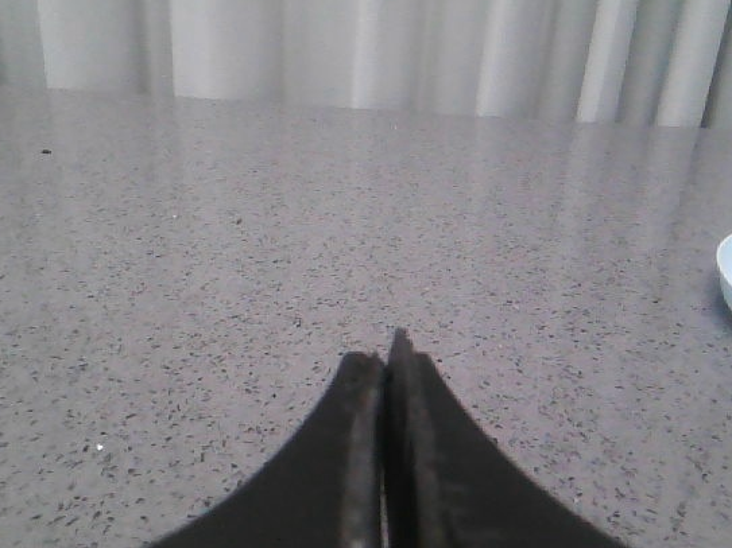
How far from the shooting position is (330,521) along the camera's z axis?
6.8 cm

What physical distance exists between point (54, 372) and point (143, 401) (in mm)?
40

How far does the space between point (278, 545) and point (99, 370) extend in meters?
0.21

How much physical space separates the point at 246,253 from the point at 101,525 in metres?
0.18

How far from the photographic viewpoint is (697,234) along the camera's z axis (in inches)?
16.09

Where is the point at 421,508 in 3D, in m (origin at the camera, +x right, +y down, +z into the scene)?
(0.006, 0.027, 0.078)

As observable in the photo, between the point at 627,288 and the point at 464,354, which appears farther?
the point at 627,288

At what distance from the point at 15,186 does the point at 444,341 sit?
30.3 cm

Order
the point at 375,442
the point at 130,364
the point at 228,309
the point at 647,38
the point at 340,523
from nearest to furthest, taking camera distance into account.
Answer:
the point at 340,523 → the point at 375,442 → the point at 130,364 → the point at 228,309 → the point at 647,38

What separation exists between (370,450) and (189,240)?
11.75 inches

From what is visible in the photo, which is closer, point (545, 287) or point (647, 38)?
point (545, 287)

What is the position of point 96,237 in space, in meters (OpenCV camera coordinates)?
(-0.145, -0.020, 0.364)

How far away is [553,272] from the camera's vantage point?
351 millimetres

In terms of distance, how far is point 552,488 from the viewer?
0.693 feet

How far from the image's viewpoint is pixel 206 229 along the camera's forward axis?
1.246ft

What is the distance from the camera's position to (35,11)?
654mm

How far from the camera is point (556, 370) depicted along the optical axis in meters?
0.27

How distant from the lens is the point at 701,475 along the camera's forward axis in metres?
0.22

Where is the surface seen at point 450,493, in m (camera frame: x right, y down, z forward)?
(0.009, 0.024, 0.074)

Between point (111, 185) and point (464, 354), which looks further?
point (111, 185)

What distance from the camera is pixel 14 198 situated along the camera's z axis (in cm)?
40.8

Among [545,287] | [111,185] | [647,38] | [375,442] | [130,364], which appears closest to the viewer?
[375,442]

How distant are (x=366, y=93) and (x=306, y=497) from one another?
2.107 feet
